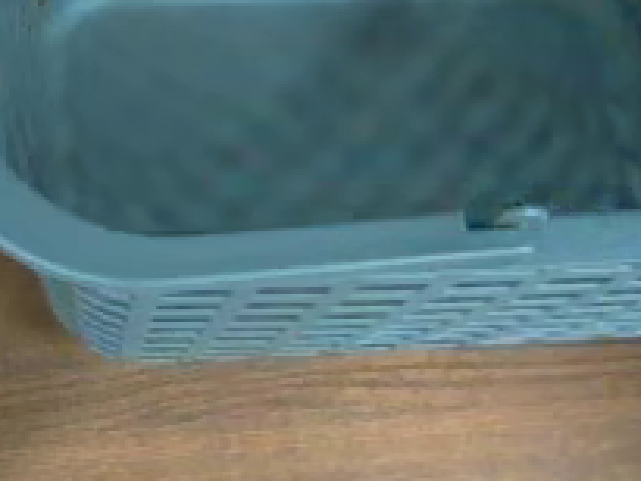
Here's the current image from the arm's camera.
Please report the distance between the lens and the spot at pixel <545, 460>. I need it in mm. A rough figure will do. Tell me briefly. The depth is 580 mm.
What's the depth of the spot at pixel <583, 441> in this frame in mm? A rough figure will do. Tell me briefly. 589 mm or so.
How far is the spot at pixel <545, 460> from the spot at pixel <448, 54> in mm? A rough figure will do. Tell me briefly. Around 238 mm.
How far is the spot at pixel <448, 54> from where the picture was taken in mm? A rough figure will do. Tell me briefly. Looks like 628 mm.
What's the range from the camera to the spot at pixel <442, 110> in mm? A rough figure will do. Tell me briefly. That's 612 mm.
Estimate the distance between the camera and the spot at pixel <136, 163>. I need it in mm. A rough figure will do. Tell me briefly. Around 553 mm.
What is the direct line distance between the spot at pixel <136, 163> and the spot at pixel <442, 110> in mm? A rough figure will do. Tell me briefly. Close to 180 mm.
